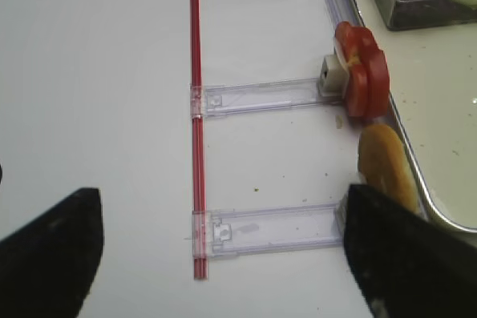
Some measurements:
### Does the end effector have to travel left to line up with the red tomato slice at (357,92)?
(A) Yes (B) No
B

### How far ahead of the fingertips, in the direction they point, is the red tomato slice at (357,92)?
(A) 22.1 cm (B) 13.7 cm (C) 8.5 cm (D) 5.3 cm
A

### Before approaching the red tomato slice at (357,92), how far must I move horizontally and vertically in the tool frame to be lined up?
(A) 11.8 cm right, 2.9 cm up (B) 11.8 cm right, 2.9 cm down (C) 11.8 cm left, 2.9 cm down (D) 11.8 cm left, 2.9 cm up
B

